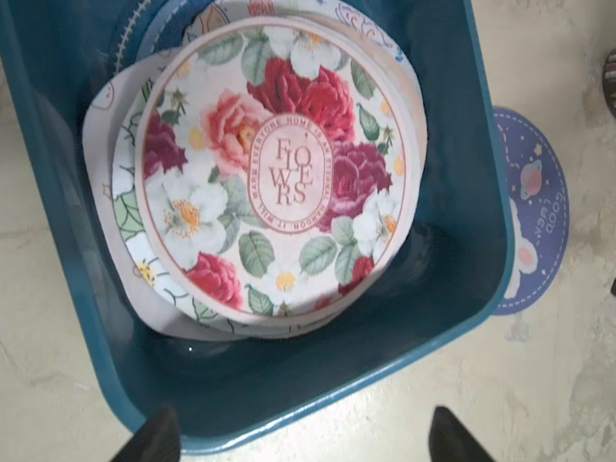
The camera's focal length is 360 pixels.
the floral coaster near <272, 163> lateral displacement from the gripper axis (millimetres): left 30
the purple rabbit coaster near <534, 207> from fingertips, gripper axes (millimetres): right 197, down 45 and forward 238
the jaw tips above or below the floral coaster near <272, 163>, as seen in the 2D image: below
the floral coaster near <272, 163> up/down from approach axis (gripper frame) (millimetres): up 23
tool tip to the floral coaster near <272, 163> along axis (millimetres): 147
